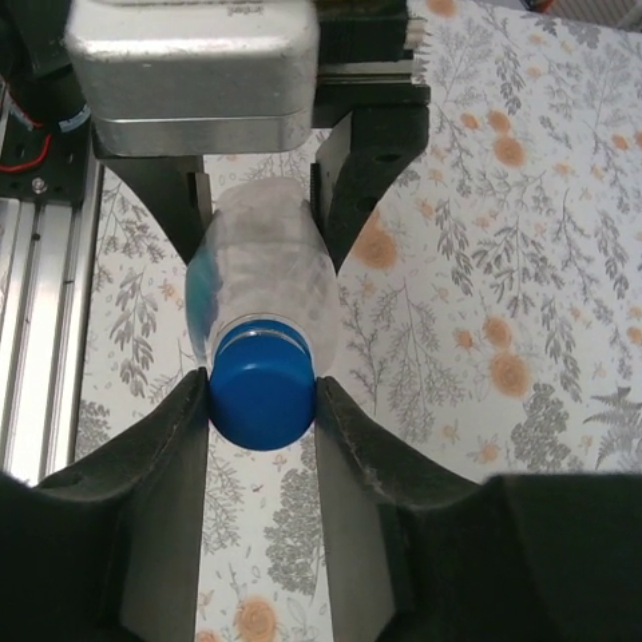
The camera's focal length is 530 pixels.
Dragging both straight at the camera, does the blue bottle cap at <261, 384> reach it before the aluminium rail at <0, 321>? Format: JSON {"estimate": "yes"}
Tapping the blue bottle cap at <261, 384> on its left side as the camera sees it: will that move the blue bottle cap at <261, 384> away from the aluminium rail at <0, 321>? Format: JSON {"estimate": "yes"}
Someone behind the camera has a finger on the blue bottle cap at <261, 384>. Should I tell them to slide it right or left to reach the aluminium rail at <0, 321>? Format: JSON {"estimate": "left"}
